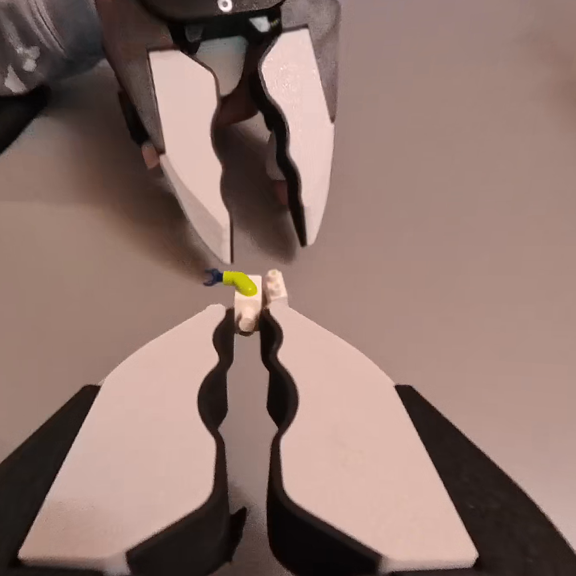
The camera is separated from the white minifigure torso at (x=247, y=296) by 133 millimetres.
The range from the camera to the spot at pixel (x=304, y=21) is 220 millimetres.
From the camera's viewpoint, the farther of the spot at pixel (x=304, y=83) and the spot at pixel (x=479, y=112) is the spot at pixel (x=479, y=112).
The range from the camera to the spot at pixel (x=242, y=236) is 257 millimetres.
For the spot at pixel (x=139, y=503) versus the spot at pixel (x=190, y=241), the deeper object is the spot at pixel (x=190, y=241).
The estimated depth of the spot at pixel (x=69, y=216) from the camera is 267 millimetres.
